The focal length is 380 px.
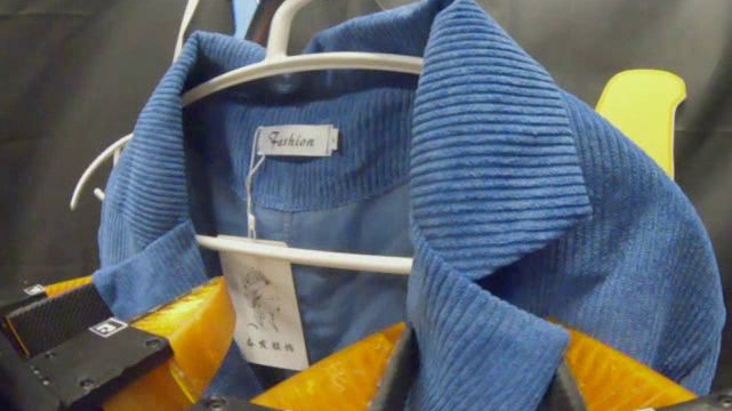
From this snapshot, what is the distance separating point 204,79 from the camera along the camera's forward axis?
18.3 cm

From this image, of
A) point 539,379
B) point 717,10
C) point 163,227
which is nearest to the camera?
point 539,379

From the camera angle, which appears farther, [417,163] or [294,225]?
[294,225]

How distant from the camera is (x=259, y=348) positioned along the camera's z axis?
209mm

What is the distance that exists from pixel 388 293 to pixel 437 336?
64 millimetres

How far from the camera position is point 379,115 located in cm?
16.0

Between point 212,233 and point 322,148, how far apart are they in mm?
88

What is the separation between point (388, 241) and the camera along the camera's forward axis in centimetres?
16.6

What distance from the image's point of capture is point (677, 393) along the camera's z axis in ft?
0.193

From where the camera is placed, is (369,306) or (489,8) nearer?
(369,306)

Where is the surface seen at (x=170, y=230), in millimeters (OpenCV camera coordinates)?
(-106, 16, 177)

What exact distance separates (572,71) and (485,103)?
1.612ft

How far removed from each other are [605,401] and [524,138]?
9.0 cm

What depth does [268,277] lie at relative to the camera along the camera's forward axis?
0.195 meters

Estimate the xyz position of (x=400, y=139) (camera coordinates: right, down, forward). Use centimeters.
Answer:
(1.4, -3.3, 15.8)

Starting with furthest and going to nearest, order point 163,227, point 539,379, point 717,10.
point 717,10, point 163,227, point 539,379

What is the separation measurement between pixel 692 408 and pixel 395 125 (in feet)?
0.516

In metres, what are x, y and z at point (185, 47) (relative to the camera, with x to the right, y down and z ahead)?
(-0.108, -0.094, 0.171)

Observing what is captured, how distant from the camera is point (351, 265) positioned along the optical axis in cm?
16.6

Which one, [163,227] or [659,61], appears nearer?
[163,227]

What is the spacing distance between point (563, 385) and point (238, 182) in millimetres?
184

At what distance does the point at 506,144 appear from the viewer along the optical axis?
0.328 feet

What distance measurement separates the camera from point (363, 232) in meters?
0.172
